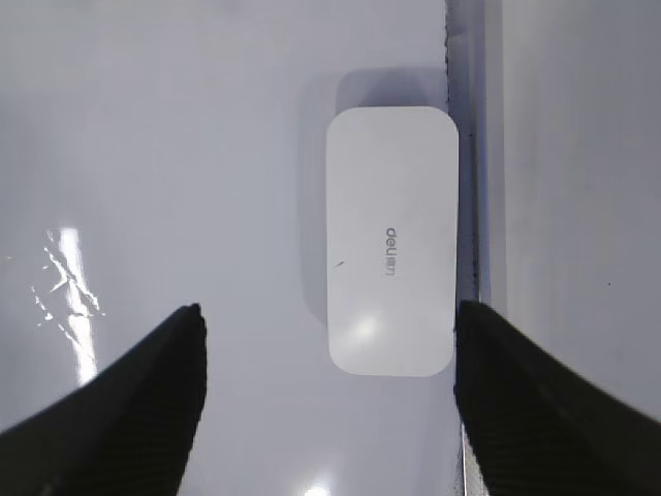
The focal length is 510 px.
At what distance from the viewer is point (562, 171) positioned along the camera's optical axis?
10.32 inches

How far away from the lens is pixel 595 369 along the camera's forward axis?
0.277 m

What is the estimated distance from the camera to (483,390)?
10.2 cm

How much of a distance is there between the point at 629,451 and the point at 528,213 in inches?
8.48

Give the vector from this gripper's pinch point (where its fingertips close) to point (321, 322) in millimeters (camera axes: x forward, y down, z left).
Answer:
(157, 26, 5)

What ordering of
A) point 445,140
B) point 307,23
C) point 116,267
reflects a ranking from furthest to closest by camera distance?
point 116,267, point 307,23, point 445,140

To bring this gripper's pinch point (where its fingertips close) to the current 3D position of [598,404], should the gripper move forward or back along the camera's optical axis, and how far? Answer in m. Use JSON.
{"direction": "back", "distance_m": 0.044}

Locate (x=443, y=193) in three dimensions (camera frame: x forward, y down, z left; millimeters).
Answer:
(227, -16, -50)

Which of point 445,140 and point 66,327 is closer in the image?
point 445,140

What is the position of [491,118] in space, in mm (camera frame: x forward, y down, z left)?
(261, -57, -81)

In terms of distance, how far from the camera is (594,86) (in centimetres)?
25.4

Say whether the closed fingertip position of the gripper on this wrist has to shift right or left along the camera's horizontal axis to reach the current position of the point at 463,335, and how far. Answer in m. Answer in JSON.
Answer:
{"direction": "right", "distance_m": 0.030}

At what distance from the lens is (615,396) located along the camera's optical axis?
10.97 inches

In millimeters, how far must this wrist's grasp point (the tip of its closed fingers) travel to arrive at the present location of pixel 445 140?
135

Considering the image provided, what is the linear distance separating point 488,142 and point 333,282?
109 mm

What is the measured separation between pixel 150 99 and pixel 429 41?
0.145 meters

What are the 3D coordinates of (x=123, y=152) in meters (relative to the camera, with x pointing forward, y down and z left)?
(0.272, -0.041, 0.112)

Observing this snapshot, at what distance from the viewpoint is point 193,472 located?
0.981 ft

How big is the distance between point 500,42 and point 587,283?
5.23 inches

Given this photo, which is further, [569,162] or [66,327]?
[66,327]

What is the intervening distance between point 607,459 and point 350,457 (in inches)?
9.80

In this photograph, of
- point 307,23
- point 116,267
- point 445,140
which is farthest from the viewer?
point 116,267

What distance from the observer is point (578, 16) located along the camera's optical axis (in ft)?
0.817

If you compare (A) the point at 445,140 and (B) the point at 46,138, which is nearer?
(A) the point at 445,140

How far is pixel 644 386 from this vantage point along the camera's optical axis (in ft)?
0.907

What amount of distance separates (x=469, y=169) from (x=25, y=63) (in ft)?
0.784

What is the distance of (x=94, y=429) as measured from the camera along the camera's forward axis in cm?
7.2
